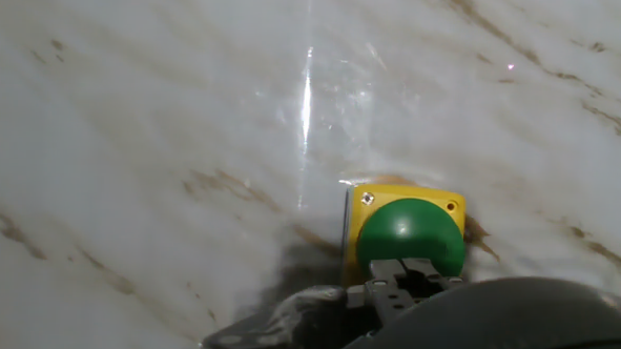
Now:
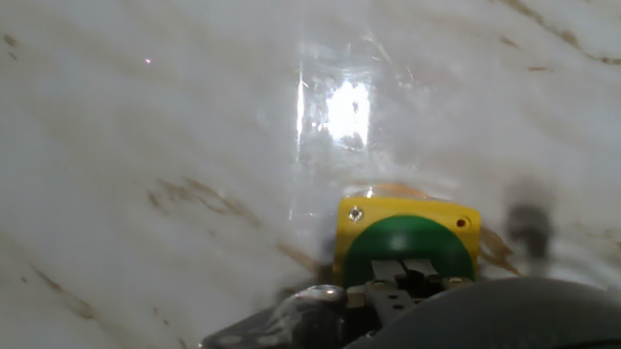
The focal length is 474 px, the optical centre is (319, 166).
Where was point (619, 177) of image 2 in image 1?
[570, 169]
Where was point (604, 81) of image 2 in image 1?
[559, 91]
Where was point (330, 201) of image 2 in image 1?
[337, 189]
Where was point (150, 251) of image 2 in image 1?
[183, 233]
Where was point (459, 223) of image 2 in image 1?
[449, 206]
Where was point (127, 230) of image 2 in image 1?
[163, 215]
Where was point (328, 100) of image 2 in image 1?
[336, 103]
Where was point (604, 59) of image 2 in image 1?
[559, 74]
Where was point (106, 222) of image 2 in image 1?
[144, 208]
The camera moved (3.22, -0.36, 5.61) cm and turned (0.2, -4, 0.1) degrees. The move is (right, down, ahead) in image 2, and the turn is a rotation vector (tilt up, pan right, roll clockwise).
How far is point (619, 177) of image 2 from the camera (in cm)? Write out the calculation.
Same point in image 1: (570, 169)
Lens distortion: small
Without the rotation = (570, 169) rotated by (-0.2, 4, -0.1) degrees = (614, 170)
Shift in y = 170 - 177 = -7 px, too small to triangulate
Depth: about 29.6 cm
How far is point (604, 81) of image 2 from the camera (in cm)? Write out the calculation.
Same point in image 1: (559, 91)
Lens distortion: small
Without the rotation = (559, 91) rotated by (-0.2, 4, -0.1) degrees = (602, 89)
Shift in y = 89 - 81 = 8 px, too small to triangulate
Depth: about 29.6 cm
